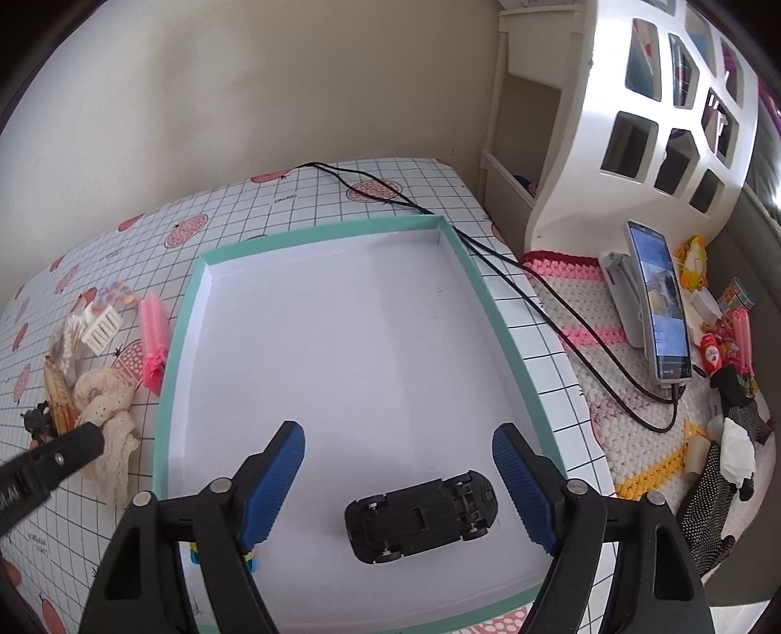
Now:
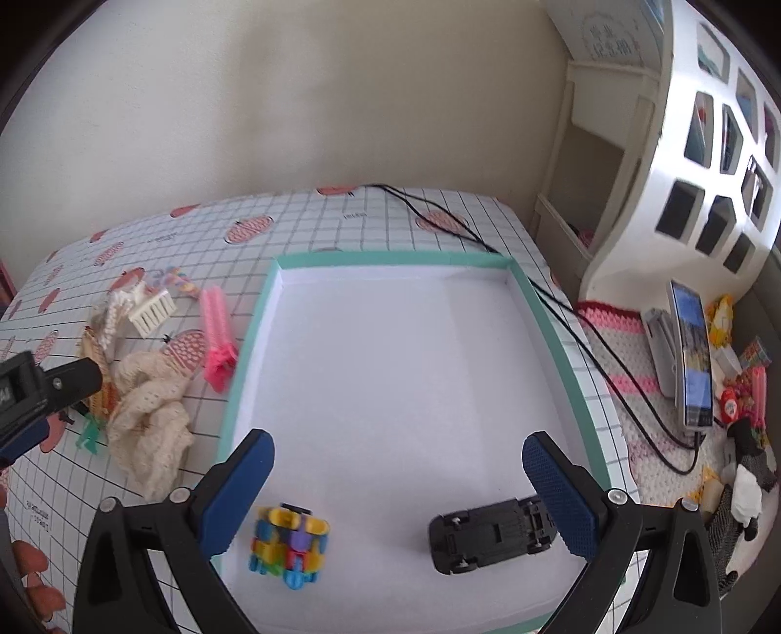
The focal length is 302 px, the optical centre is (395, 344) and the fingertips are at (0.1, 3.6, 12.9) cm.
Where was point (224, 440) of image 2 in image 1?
[157, 441]
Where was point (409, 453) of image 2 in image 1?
[330, 436]
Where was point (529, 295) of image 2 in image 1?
[460, 252]
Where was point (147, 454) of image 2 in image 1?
[102, 464]
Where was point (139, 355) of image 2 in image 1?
[92, 373]
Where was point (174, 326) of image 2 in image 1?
[122, 338]
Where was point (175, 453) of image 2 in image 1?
[124, 459]
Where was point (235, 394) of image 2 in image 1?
[166, 396]
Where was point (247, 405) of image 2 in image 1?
[182, 405]
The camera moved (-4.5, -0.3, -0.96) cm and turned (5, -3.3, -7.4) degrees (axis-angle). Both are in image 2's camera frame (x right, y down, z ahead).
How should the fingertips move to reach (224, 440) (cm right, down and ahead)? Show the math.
Same point in image 1: (157, 441)
Lens distortion: too large to triangulate
Depth by eye ≈ 14.8 cm
Right of the camera ≈ -9.9 cm
Down from the camera ≈ 5.6 cm
From the fingertips = (right, down, depth) - fingertips = (-9.9, 5.6, 14.8) - (0.1, 3.6, 12.9) = (-10.0, 2.0, 1.9) cm
If I closed now, would that point be between the fingertips? no
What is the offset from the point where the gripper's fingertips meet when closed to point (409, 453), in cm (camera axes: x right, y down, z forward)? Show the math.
Same point in image 1: (330, 436)
Lens distortion: small
Corrected for the turn = (330, 436) rotated by (-5, 3.3, 7.4) degrees = (333, 456)
Shift in x = 333 - 409 = -76 px
Pixels from centre = 333 - 395 = -62 px
Depth = (focal length × move right - pixels from centre × move ahead) / shift = (302 × (-4.5) - (-62) × (-0.96)) / (-76) = (-1359 - 59.52) / (-76) = -1418.52 / (-76) = 18.7 cm
Right of the camera ≈ 0.9 cm
Down from the camera ≈ 7.1 cm
From the fingertips = (right, down, depth) - fingertips = (0.9, 7.1, 18.7) - (0.1, 3.6, 12.9) = (0.8, 3.5, 5.8) cm
If I closed now, would that point be between the fingertips? no
